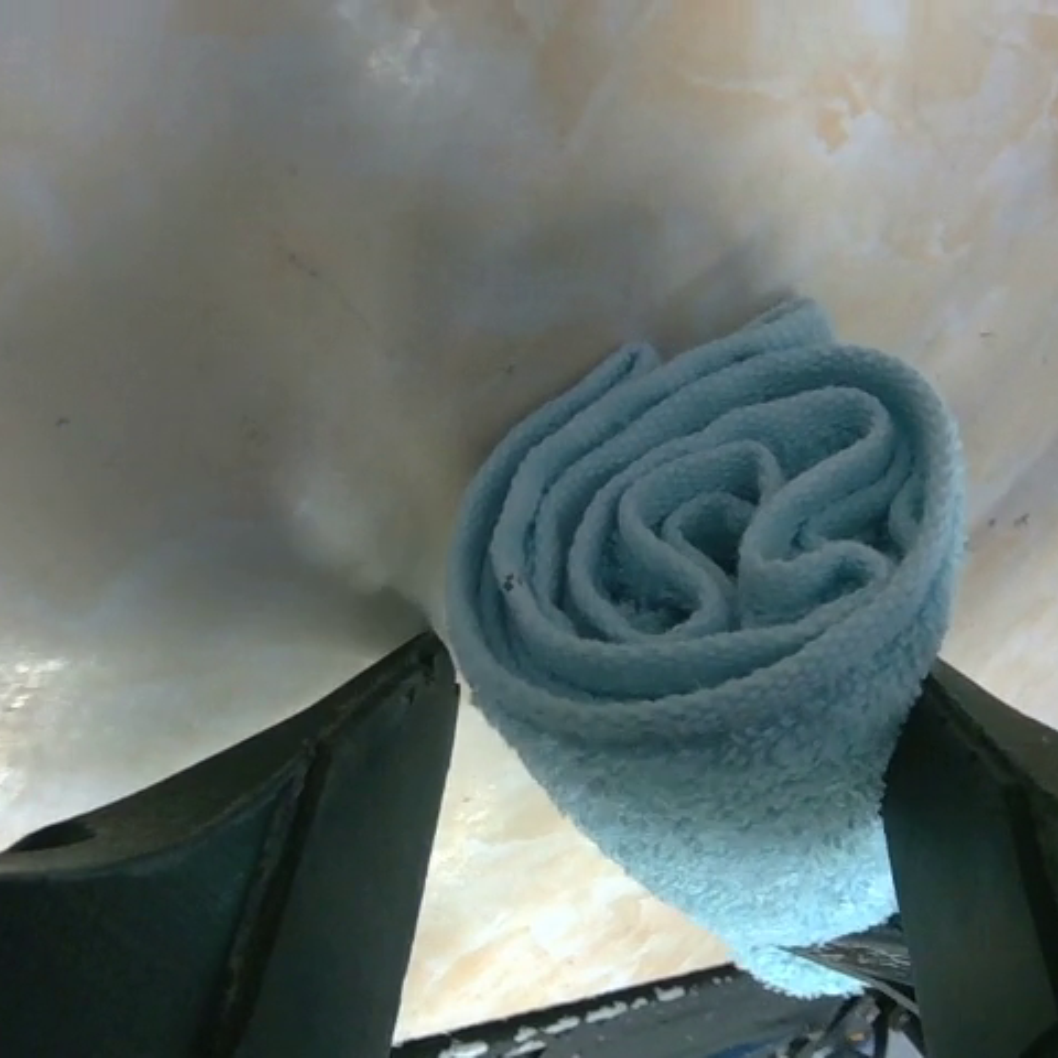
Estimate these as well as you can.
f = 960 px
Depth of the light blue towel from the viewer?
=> 12.9 centimetres
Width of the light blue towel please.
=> 6.1 centimetres
